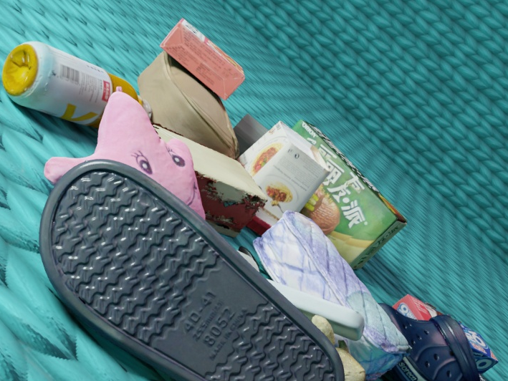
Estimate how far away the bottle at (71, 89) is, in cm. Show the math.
Opposite edges: (12, 49), (139, 102)
True span ≈ 15.3 cm
Span in pixels = √((139 − 12)² + (102 − 49)²) = 138 px
Focal length ≈ 660 px
Distance = focal length × true span / span in pixels = 660 × 15.3 / 138 = 73.2 cm
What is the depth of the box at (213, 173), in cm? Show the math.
Opposite edges: (155, 125), (239, 232)
True span ≈ 15.7 cm
Span in pixels = √((239 − 155)² + (232 − 125)²) = 136 px
Distance = focal length × true span / span in pixels = 660 × 15.7 / 136 = 76.2 cm
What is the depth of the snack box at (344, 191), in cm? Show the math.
Opposite edges: (292, 127), (395, 234)
True span ≈ 24.3 cm
Span in pixels = √((395 − 292)² + (234 − 127)²) = 149 px
Distance = focal length × true span / span in pixels = 660 × 24.3 / 149 = 107.6 cm
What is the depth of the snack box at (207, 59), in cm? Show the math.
Opposite edges: (170, 30), (237, 87)
True span ≈ 12.2 cm
Span in pixels = √((237 − 170)² + (87 − 30)²) = 88 px
Distance = focal length × true span / span in pixels = 660 × 12.2 / 88 = 91.5 cm
